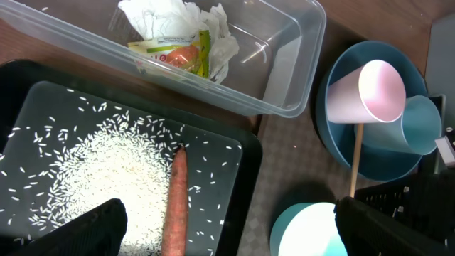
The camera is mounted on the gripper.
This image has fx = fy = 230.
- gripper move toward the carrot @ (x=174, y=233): 0.059m left, 0.141m down, 0.104m forward
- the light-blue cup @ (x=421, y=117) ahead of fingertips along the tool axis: 0.221m
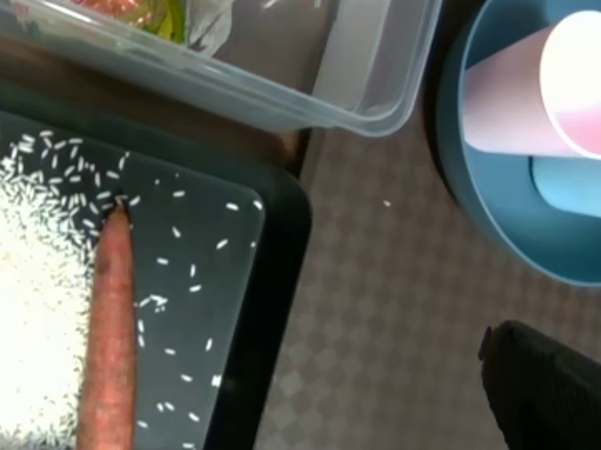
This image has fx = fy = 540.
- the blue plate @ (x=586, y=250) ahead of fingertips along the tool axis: 0.214m
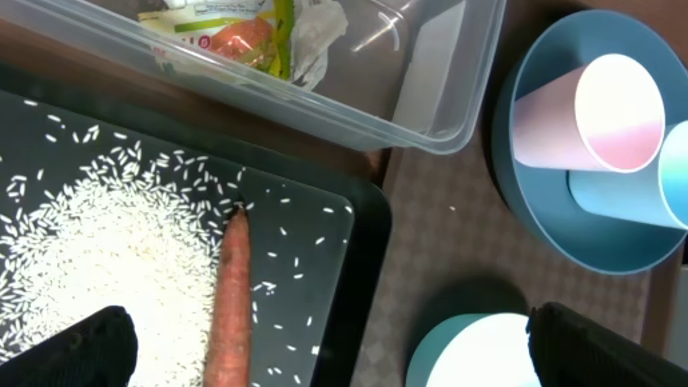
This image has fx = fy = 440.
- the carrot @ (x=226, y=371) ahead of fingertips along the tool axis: 0.104m
